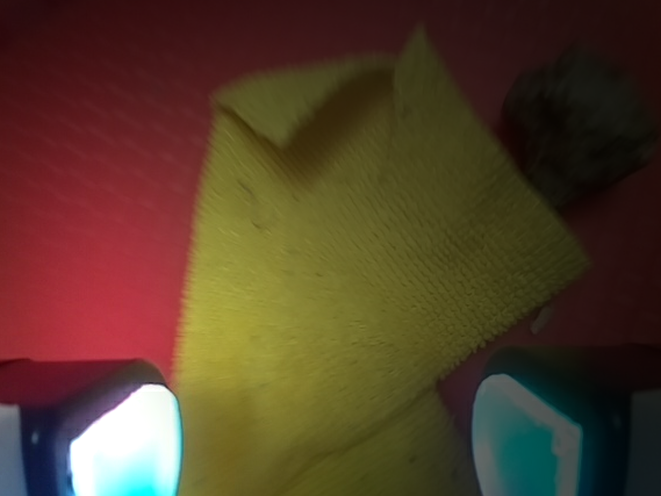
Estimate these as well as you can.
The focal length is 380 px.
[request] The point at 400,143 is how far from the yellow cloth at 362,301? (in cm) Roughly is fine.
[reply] 4
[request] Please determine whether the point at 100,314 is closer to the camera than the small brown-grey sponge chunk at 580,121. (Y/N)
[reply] N
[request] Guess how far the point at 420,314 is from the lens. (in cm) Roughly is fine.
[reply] 10
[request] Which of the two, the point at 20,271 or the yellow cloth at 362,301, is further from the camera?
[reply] point at 20,271
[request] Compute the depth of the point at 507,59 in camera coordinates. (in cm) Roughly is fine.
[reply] 11
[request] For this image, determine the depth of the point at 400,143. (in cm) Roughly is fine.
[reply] 10
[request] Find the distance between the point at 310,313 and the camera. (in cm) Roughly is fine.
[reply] 11
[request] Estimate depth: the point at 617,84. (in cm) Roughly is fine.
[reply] 8
